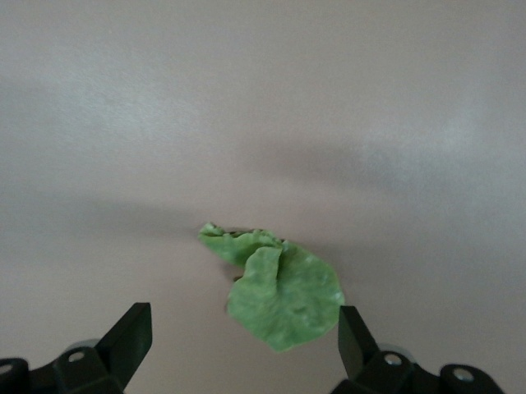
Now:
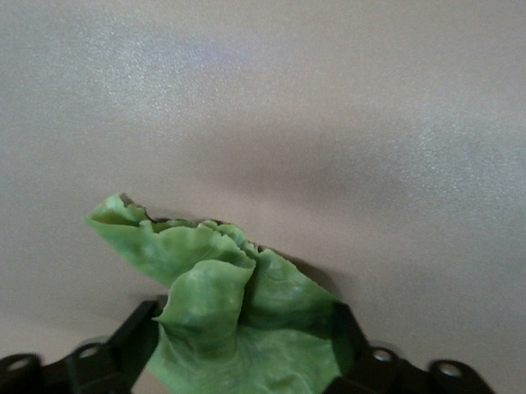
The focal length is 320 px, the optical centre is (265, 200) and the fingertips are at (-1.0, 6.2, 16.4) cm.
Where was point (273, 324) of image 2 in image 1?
[293, 278]
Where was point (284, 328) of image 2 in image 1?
[299, 280]
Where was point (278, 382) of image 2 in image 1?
[298, 309]
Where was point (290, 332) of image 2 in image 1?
[302, 281]
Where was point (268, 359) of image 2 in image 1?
[292, 298]
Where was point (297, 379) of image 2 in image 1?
[308, 307]
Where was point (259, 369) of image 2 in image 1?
[288, 304]
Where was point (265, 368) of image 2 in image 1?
[291, 303]
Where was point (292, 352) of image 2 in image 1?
[304, 293]
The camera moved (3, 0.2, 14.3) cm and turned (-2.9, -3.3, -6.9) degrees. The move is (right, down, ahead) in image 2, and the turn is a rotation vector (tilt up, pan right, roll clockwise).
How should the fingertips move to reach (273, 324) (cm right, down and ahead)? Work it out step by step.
Same point in image 1: (293, 278)
Lens distortion: small
Without the rotation = (293, 278) rotated by (2.9, 3.3, 6.9) degrees = (303, 265)
Shift in y = 265 - 324 = -59 px
Pixels from centre = 265 - 200 = 65 px
Depth = (focal length * move down - pixels from centre * move ahead) / shift = (320 * 0.2 - 65 * 14.3) / (-59) = (64 - 929.5) / (-59) = -865.5 / (-59) = 14.7 cm
Right of the camera = (x - centre x) * depth / focal length = (273 - 265) * 14.7 / 320 = 0.4 cm
Down from the camera = (y - centre y) * depth / focal length = (324 - 200) * 14.7 / 320 = 5.7 cm
From the fingertips = (right, down, depth) - fingertips = (0.4, 5.7, 14.7) - (-1.0, 6.2, 16.4) = (1.4, -0.5, -1.7) cm
Between the fingers? yes
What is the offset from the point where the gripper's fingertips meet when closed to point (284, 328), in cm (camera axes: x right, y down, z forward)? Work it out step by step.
Same point in image 1: (299, 280)
Lens distortion: small
Without the rotation = (299, 280) rotated by (2.9, 3.3, 6.9) degrees = (308, 268)
Shift in y = 268 - 328 = -60 px
Pixels from centre = 268 - 200 = 68 px
Depth = (focal length * move down - pixels from centre * move ahead) / shift = (320 * 0.2 - 68 * 14.3) / (-60) = (64 - 972.4) / (-60) = -908.4 / (-60) = 15.1 cm
Right of the camera = (x - centre x) * depth / focal length = (284 - 265) * 15.1 / 320 = 0.9 cm
Down from the camera = (y - centre y) * depth / focal length = (328 - 200) * 15.1 / 320 = 6.0 cm
From the fingertips = (right, down, depth) - fingertips = (0.9, 6.0, 15.1) - (-1.0, 6.2, 16.4) = (1.9, -0.2, -1.3) cm
Between the fingers? yes
